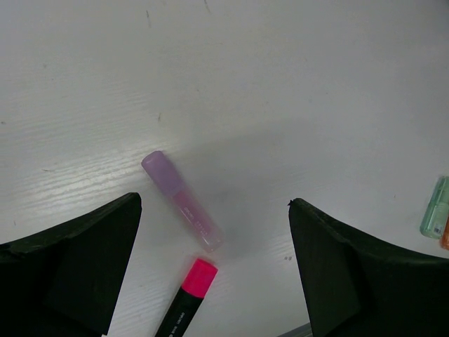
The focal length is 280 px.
Robot, how far are your fingertips from the purple pen at (156,164)? Tell me briefly.
Answer: I'd put it at 13.4 centimetres.
how far is the green pen at (432,226) in front of gripper along the direction its pointing
Tell me briefly.
Answer: Estimated 8.8 centimetres.
Is the target, the green pen at (432,226), left or right of where the fingers are? Tell me briefly.
Answer: From what I can see, right.
